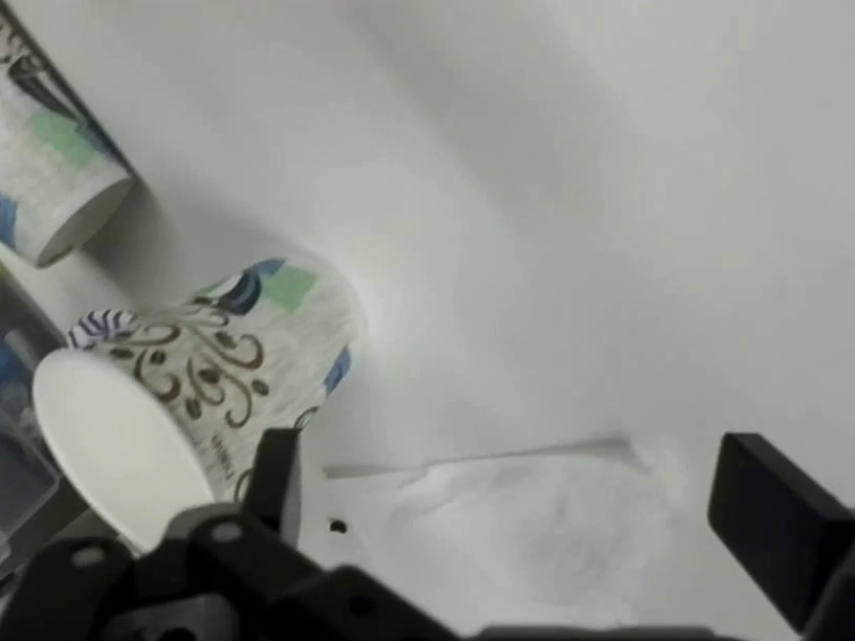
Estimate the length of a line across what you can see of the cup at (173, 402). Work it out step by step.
Real span: about 14.3 cm
Endpoints: (59, 464), (358, 303)
Apparent span = sqrt((358 - 59)^2 + (464 - 303)^2) = 340 px
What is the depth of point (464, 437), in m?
0.326
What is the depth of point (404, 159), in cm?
27.1
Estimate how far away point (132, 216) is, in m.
0.372
